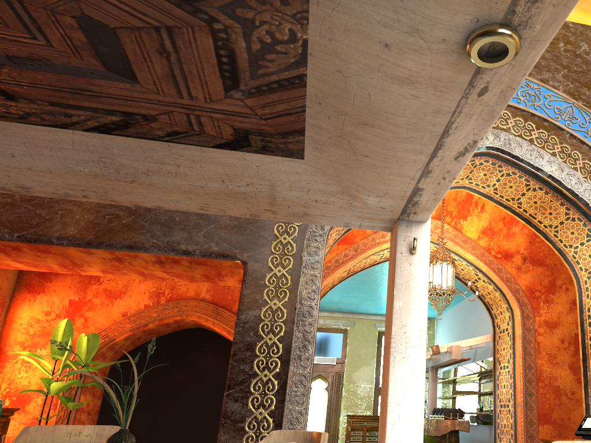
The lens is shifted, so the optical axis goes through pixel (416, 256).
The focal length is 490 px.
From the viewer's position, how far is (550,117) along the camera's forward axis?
6.32 metres

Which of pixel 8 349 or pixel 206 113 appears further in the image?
pixel 8 349

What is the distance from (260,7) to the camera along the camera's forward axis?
164 cm

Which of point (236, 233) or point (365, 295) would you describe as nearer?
point (236, 233)

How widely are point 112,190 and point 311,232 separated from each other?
237 centimetres

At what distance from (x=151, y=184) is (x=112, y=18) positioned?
3.85ft

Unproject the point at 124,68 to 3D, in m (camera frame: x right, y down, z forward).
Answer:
(-1.16, -0.74, 1.95)

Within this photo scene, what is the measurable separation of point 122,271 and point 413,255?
157 inches

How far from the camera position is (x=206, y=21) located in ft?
5.57

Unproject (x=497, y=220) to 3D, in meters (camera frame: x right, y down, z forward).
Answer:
(1.54, -0.67, 9.11)

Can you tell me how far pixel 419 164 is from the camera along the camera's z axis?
95.3 inches

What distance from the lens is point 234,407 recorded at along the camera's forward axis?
14.9 ft

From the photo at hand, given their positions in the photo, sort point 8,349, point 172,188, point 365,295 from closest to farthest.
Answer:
point 172,188
point 8,349
point 365,295

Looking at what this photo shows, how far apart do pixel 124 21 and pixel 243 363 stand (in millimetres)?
3525

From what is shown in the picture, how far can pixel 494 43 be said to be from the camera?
1.63 metres

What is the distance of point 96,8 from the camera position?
166 centimetres

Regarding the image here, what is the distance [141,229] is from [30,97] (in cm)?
288

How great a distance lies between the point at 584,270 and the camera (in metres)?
6.71

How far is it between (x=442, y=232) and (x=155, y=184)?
5655 millimetres

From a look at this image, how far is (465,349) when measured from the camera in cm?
1115

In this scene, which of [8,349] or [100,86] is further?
[8,349]

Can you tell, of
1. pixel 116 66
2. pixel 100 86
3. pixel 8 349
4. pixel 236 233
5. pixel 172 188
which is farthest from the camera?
pixel 8 349

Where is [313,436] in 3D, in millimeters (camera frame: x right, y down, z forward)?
(-635, 1168, 3193)
